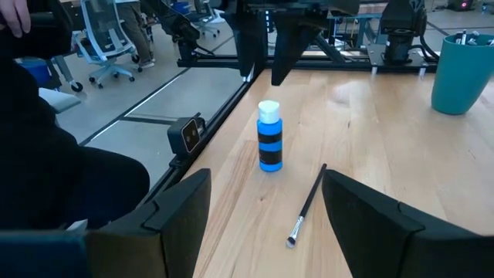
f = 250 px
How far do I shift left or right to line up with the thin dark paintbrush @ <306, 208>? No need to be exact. Something like 62 millimetres right.
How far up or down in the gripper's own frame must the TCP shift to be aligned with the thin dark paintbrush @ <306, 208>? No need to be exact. Go 128 millimetres down.
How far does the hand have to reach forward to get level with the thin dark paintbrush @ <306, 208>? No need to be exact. 154 millimetres more.
